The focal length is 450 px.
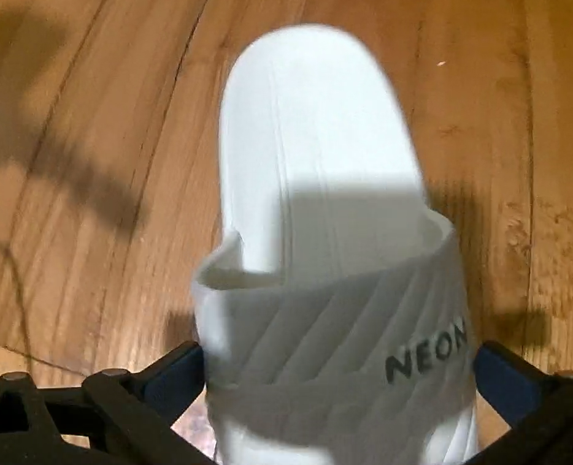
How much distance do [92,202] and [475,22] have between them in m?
0.263

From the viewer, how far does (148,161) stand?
0.826ft

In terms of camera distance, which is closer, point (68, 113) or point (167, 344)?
point (167, 344)

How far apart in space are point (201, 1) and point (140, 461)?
0.959 feet

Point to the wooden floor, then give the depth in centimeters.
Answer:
(552, 122), 24.9 centimeters

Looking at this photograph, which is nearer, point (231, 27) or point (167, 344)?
point (167, 344)

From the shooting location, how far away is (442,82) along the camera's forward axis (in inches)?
10.18

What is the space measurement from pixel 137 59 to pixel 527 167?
0.805 feet

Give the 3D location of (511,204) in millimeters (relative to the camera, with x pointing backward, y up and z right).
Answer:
(-236, 16, 123)

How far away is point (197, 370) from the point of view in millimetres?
114

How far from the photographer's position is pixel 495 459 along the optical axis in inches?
2.36

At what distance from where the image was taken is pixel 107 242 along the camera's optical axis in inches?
9.45

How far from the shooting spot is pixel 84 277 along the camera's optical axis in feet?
0.772

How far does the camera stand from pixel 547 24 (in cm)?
27.1

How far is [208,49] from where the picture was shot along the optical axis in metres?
0.272

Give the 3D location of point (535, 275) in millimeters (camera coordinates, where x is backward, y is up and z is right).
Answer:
(-225, -23, 132)

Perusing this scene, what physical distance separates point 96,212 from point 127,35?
0.124 meters

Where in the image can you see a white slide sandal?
(331, 258)
